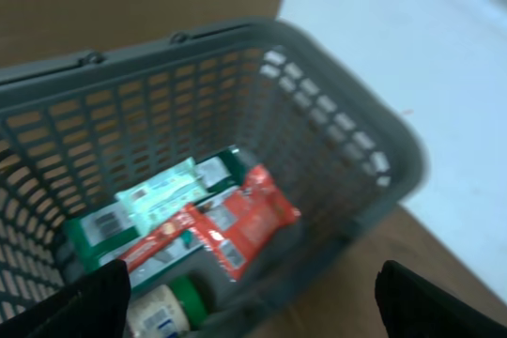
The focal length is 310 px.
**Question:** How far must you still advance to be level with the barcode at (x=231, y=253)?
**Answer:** The barcode at (x=231, y=253): 28.3 centimetres.

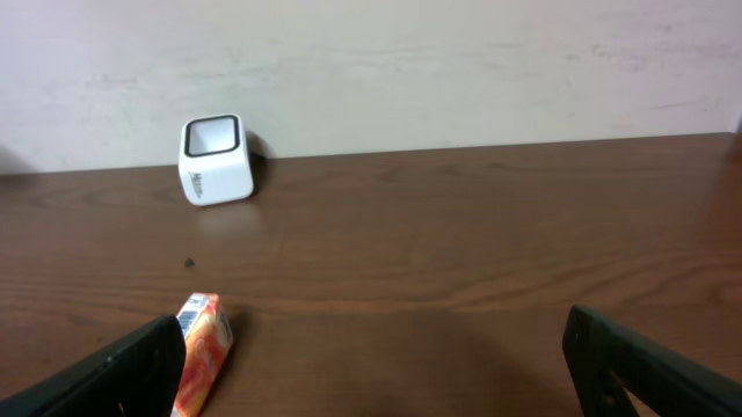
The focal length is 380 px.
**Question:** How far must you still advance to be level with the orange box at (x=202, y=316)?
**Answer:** The orange box at (x=202, y=316): 12.9 centimetres.

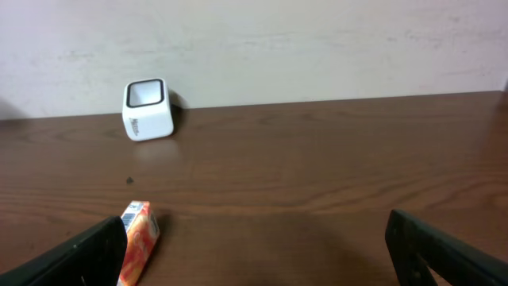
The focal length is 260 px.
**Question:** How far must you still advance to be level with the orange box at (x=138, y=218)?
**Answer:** The orange box at (x=138, y=218): 12.9 centimetres.

